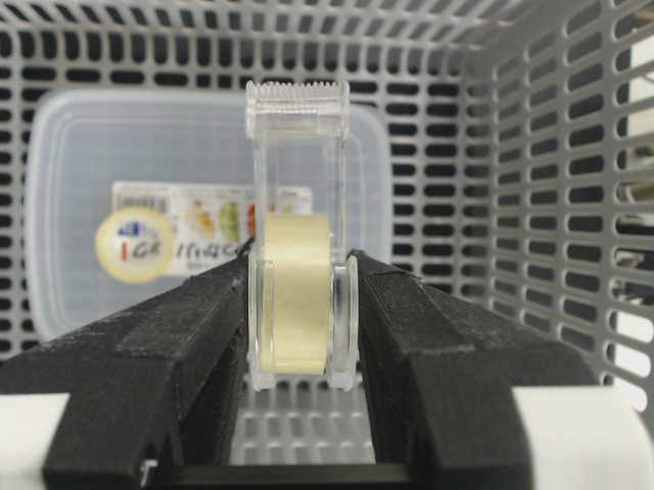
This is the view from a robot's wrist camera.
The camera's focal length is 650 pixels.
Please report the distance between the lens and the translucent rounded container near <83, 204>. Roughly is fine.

Somewhere near 371 millimeters.

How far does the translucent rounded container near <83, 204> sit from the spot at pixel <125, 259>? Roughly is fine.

Best guess: 40 millimeters.

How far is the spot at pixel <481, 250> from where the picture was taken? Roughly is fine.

469 millimeters from the camera.

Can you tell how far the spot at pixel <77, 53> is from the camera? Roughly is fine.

Its depth is about 447 millimeters.

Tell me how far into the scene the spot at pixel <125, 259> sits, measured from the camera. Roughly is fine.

371 millimeters.

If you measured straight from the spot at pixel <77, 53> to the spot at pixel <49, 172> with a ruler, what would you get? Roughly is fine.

It's about 121 millimeters.

